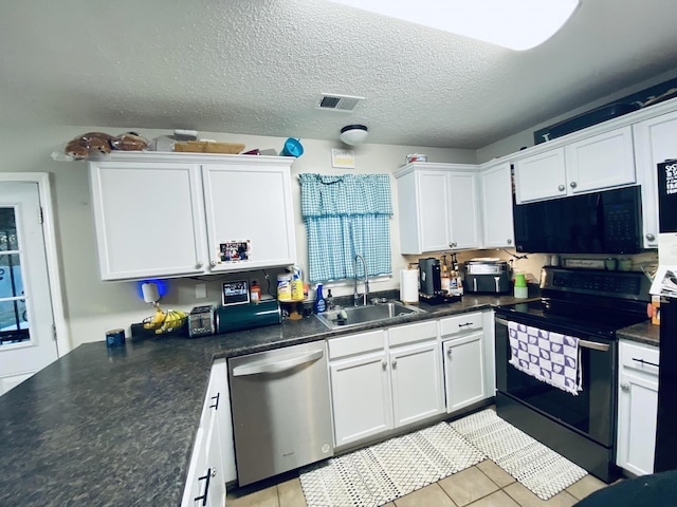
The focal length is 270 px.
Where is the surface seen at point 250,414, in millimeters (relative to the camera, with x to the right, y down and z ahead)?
(-518, 947, 1602)

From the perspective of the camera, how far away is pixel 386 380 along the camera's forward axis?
1941mm

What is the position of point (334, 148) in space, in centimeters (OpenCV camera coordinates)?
(-3, -95, 246)

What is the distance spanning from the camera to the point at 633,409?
145 cm

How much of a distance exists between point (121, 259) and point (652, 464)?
316 centimetres

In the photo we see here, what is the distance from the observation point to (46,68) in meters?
1.29

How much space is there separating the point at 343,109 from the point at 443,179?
1.20 meters

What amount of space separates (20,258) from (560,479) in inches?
143

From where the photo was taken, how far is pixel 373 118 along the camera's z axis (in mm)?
2080

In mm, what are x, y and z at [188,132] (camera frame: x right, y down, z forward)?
(-1048, -848, 1911)

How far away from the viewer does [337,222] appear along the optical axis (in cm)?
244

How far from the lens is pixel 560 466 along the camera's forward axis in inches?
66.2

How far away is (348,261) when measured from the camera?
2.49 metres

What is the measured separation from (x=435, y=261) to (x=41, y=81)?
8.84 ft

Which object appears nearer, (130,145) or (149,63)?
(149,63)

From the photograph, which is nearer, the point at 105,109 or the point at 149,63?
the point at 149,63

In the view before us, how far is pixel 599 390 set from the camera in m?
1.55

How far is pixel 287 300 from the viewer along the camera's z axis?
208cm

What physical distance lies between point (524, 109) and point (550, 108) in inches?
8.3

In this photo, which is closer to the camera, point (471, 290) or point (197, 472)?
point (197, 472)

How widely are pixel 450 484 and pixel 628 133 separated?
2.36m

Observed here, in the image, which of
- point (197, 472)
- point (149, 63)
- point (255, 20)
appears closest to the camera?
point (197, 472)

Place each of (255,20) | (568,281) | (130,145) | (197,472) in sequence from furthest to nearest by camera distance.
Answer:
(568,281) → (130,145) → (255,20) → (197,472)
